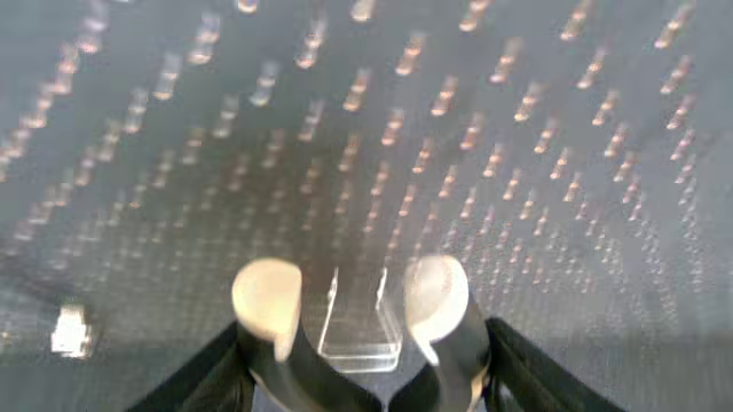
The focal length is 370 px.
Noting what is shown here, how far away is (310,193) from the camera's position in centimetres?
15.5

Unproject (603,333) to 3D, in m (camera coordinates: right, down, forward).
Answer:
(0.218, 0.113, 0.329)

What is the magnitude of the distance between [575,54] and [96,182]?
0.175 m

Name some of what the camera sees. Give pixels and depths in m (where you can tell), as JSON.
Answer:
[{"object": "clear hook", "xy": [361, 333]}, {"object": "pegboard", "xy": [515, 137], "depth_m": 0.131}, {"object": "small white clip", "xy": [72, 333]}]

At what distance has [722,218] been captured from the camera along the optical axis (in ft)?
0.584

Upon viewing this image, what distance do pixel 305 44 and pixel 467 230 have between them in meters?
0.121

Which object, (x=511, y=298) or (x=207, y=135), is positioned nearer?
(x=207, y=135)

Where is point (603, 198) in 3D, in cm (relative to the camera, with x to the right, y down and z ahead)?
(10.8, -0.4, 16.2)

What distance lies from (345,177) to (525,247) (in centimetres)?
11.4

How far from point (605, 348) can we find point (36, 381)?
447 mm

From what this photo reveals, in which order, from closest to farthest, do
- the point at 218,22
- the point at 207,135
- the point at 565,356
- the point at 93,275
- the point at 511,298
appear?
the point at 218,22
the point at 207,135
the point at 93,275
the point at 511,298
the point at 565,356

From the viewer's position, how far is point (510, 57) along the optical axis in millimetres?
104

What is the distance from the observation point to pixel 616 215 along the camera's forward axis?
0.174 m

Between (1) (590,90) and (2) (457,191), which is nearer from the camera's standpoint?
(1) (590,90)

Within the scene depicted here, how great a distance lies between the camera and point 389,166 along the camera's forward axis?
0.141m

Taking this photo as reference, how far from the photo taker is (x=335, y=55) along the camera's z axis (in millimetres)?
103

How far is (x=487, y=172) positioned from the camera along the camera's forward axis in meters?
0.146

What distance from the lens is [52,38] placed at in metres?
0.098
